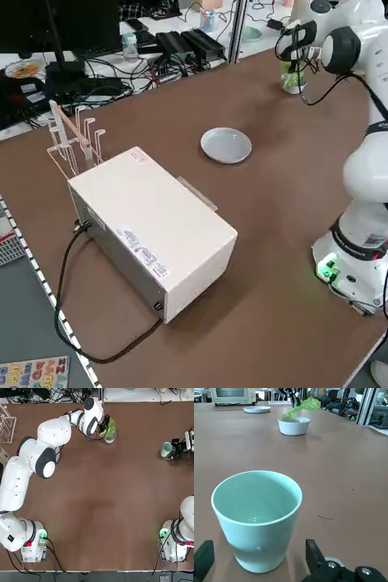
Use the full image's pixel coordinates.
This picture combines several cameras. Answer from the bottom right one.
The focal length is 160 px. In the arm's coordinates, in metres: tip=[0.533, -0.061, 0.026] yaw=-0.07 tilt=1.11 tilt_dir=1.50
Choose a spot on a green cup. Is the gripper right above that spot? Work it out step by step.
Green cup: pixel (257, 529)
Going straight down, the gripper lands at: (261, 558)
Error right in the image ≈ 0.000 m
Error up in the image ≈ -0.028 m (as if seen from straight overhead; perspective puts the point's pixel above the landing spot)
Image right, in the arm's axes = (cos(yaw), sin(yaw)) = (cos(-0.07), sin(-0.07)) = (0.998, -0.070)
Image up, in the arm's axes = (-sin(yaw), cos(yaw)) = (0.070, 0.998)
Move = error right × image right + error up × image up = 0.000 × (0.998, -0.070) + (-0.028) × (0.070, 0.998) = (-0.002, -0.028) m
New position = tip + move = (0.533, -0.061) + (-0.002, -0.028) = (0.531, -0.089) m
Distance to move = √((-0.002)² + (-0.028)²) = 0.028 m
Lined up (within 0.02 m)? 0.028 ≥ 0.02, so no
